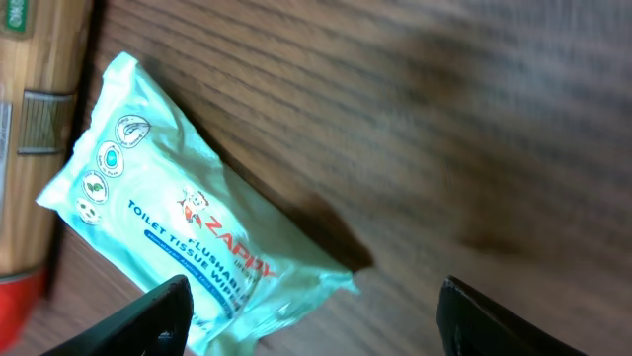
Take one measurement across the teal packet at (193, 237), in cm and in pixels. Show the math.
Real span ≈ 11.6 cm
Endpoints: (86, 130), (284, 327)
Span in the image = sqrt((284 - 86)^2 + (327 - 130)^2) = 279 px
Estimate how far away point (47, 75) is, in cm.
13.7
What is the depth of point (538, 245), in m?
0.104
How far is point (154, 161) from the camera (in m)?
0.119
